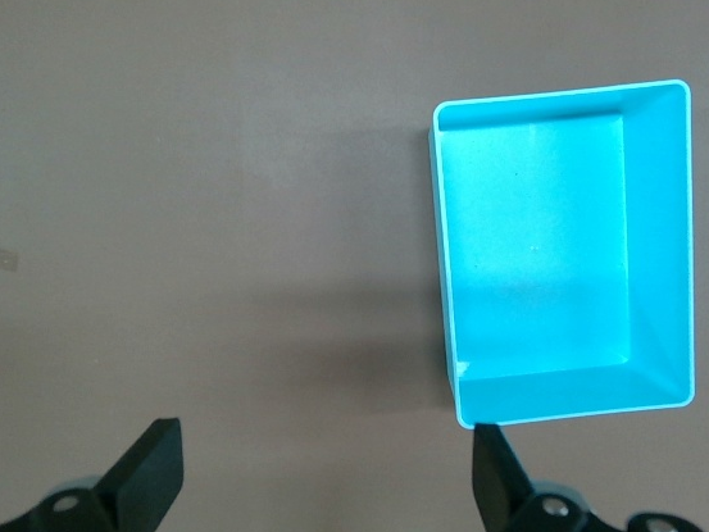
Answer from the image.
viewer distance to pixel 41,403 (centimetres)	60.1
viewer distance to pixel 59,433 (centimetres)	60.7
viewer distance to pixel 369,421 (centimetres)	60.3
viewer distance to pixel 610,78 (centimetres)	54.2
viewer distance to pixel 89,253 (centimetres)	57.4
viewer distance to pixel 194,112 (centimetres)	55.0
